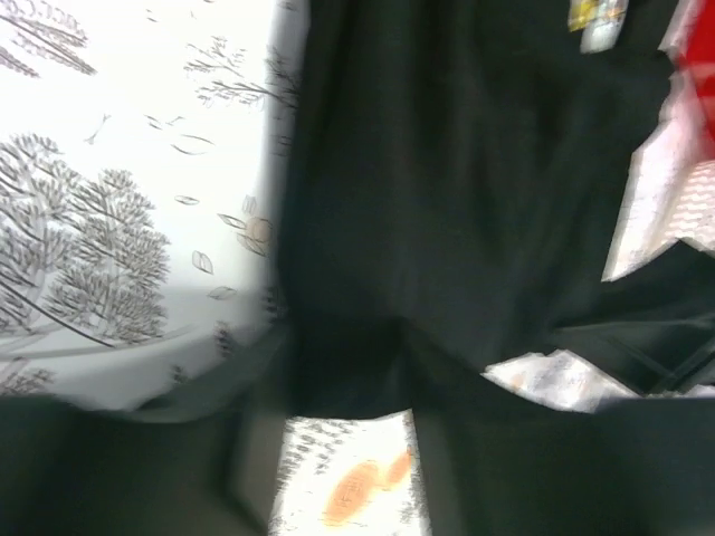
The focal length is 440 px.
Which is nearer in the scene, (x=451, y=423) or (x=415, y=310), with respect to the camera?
(x=451, y=423)

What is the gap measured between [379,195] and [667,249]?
0.935ft

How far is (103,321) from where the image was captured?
106mm

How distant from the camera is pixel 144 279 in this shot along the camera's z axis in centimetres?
11.0

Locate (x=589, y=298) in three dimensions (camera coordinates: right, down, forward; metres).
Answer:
(0.166, 0.018, 0.300)

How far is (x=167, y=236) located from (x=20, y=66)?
4.4 cm

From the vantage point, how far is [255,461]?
8.6cm

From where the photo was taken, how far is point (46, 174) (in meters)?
0.09

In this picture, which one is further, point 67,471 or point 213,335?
point 213,335

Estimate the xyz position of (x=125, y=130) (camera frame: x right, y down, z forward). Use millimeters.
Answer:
(-49, -31, 96)

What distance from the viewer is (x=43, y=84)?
0.273 ft

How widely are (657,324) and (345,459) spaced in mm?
220

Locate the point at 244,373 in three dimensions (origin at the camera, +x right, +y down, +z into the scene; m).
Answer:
(-0.022, 0.022, 0.093)

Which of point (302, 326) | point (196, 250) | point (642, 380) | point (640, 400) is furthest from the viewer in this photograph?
point (642, 380)

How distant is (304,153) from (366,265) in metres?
0.04

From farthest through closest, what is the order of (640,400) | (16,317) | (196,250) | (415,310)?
(415,310)
(196,250)
(16,317)
(640,400)

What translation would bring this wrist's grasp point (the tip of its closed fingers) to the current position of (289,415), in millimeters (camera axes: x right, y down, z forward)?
(-17, 26, -14)

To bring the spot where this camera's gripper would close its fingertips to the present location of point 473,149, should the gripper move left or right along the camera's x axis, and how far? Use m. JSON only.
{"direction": "right", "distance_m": 0.051}

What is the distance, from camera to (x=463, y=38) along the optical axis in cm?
14.9

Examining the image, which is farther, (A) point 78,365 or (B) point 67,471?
(A) point 78,365

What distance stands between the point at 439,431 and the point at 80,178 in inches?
3.49

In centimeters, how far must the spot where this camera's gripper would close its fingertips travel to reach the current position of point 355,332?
0.5

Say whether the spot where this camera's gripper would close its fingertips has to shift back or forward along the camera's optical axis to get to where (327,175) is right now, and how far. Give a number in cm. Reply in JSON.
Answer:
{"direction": "back", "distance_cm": 1.8}

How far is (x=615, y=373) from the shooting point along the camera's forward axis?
29.9cm

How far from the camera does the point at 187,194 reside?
110mm

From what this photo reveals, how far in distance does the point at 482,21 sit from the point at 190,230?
5.18 inches

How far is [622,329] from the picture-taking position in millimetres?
286
